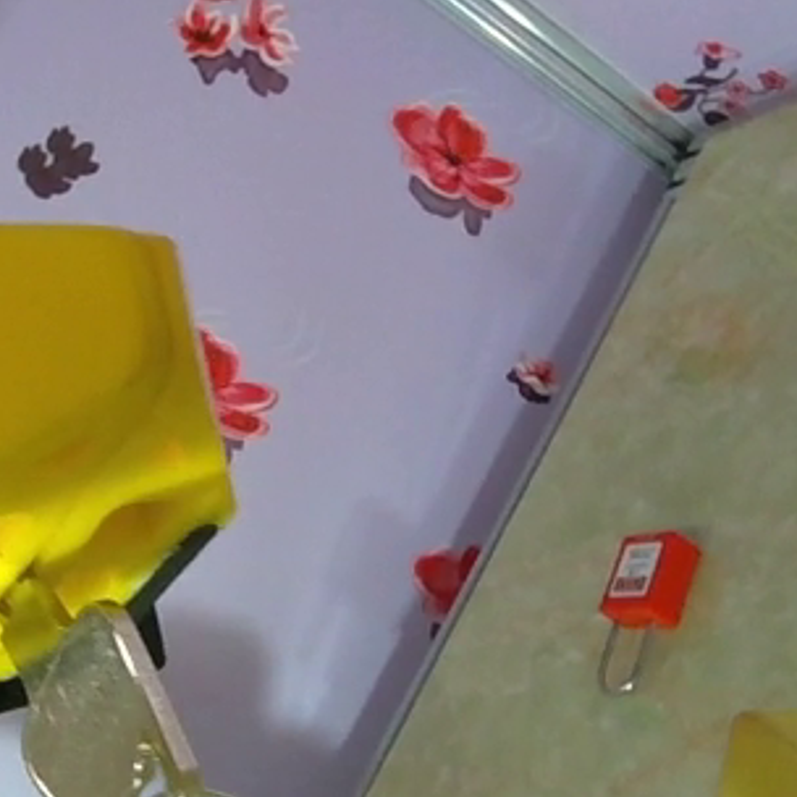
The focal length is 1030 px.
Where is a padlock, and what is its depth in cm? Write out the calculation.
Pixel: (648, 583)
Edge pixels: (612, 694), (666, 532)
Span in the image = √((666 − 612)² + (694 − 532)²) = 171 px
True span ≈ 8.6 cm
Distance from the camera = focal length × true span / span in the image = 1030 × 8.6 / 171 = 51.8 cm
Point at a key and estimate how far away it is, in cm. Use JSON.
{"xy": [95, 659], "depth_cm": 11.3}
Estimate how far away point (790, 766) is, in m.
0.081
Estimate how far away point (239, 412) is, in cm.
76.6
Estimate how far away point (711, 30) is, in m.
0.729
